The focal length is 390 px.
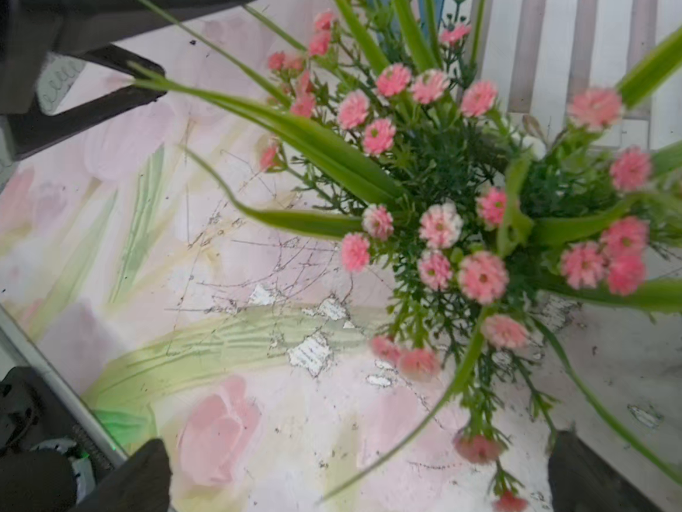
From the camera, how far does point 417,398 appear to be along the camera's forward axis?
23.6 centimetres

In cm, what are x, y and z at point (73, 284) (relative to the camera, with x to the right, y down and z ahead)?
(-22.2, 2.1, 33.7)

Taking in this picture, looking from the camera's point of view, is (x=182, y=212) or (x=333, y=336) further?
(x=182, y=212)

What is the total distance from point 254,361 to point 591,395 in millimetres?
203

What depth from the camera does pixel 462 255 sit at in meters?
0.104

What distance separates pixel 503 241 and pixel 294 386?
0.646 feet

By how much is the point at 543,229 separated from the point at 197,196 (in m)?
0.275

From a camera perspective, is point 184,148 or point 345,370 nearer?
point 345,370

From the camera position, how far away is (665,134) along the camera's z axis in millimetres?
209

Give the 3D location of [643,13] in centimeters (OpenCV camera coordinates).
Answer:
(18.6, -13.9, 22.6)

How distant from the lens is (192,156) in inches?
12.91

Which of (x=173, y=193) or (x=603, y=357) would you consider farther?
(x=173, y=193)

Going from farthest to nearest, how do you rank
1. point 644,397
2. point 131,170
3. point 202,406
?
point 131,170, point 202,406, point 644,397

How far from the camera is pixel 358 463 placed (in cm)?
23.9

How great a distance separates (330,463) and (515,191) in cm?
20.3

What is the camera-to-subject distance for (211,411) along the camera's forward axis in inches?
10.82

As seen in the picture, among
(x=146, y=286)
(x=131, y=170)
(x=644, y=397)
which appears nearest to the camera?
(x=644, y=397)

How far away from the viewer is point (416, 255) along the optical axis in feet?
0.390

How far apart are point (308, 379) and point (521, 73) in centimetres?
22.9

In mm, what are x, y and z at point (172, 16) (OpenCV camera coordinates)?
(-50, -66, 115)

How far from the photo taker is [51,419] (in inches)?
12.00

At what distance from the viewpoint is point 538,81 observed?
0.236 meters

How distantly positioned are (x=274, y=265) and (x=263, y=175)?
0.069 meters
